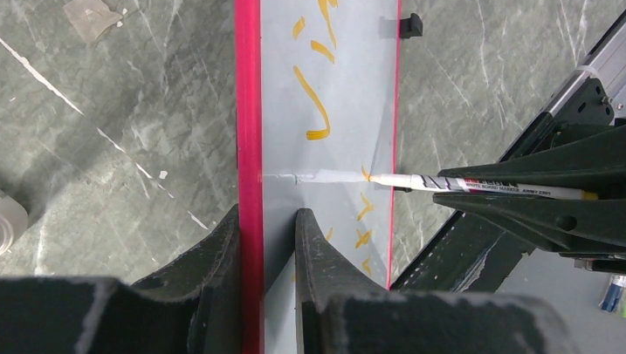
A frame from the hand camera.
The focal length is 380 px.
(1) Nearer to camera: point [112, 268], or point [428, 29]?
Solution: Point [112, 268].
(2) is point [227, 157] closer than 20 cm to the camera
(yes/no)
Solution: No.
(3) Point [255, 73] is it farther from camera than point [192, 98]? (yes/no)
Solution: No.
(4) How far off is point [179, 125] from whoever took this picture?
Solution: 30.4 cm.
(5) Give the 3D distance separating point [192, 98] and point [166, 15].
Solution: 6.8 cm.
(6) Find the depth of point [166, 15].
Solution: 28.8 cm.
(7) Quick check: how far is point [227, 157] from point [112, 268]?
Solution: 13.1 cm.
